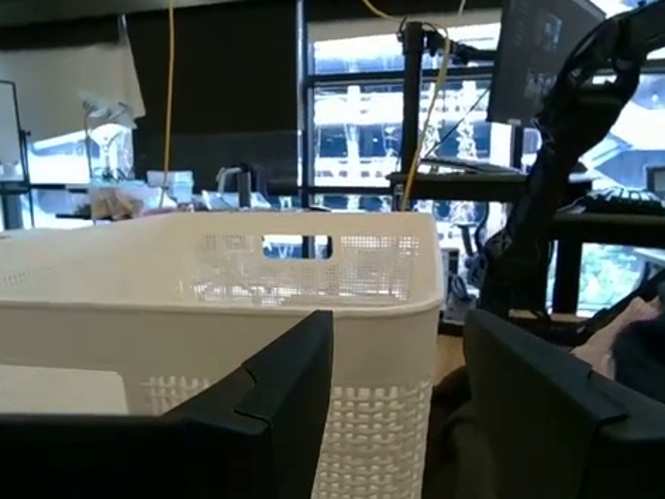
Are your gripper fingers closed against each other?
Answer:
No, there is a gap between them.
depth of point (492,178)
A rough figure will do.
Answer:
1.0 m
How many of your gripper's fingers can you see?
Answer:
Two
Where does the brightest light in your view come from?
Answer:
The windows in the background
